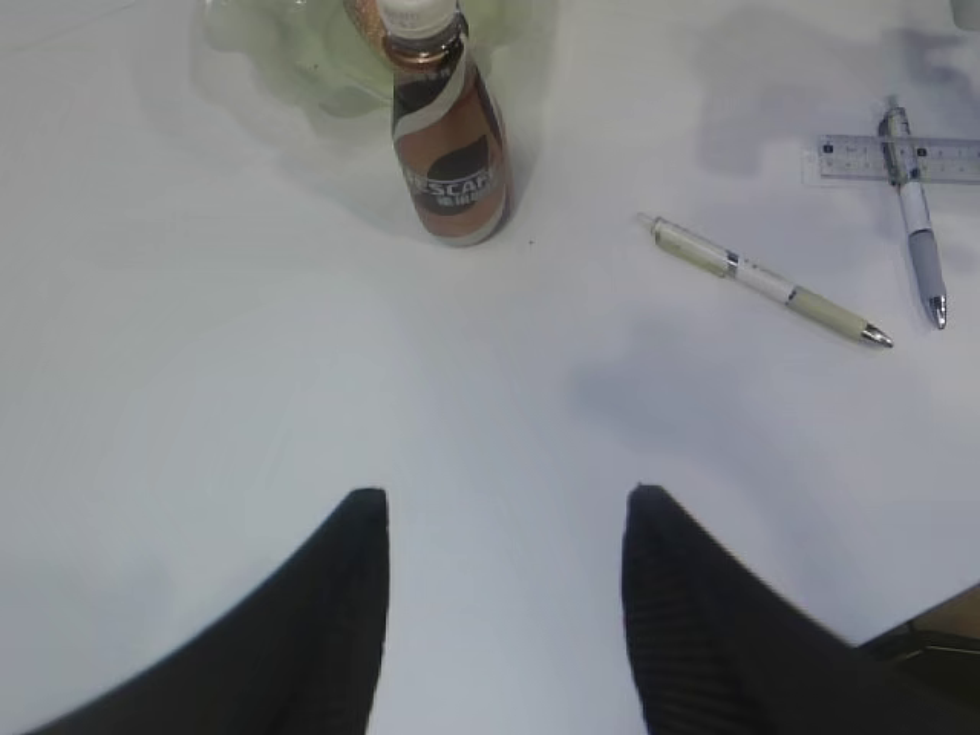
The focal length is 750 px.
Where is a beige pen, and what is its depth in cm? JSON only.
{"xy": [682, 244], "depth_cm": 41.7}
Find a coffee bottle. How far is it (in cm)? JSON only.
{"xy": [447, 129], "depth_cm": 35.2}
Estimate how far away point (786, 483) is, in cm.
36.9
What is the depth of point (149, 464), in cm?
40.9
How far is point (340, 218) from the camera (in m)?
0.459
